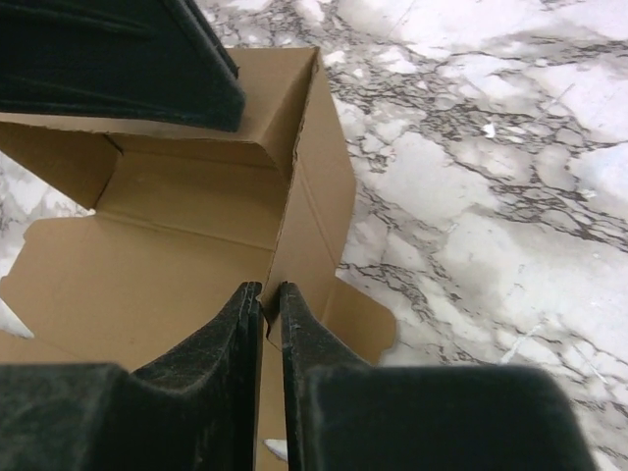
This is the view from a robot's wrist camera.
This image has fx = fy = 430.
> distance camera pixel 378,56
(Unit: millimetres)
Pixel 378,56 is at a depth of 267 mm.
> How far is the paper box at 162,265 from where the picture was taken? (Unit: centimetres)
The camera is separated from the paper box at 162,265 by 25.2 cm.
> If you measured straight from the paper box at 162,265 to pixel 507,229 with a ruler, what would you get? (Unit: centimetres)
The paper box at 162,265 and pixel 507,229 sit about 18.9 cm from each other.
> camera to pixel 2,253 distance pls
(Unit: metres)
The distance between the lens and pixel 2,253 is 0.311 m.
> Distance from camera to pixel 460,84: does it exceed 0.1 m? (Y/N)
Y
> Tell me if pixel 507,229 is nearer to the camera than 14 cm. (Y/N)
N
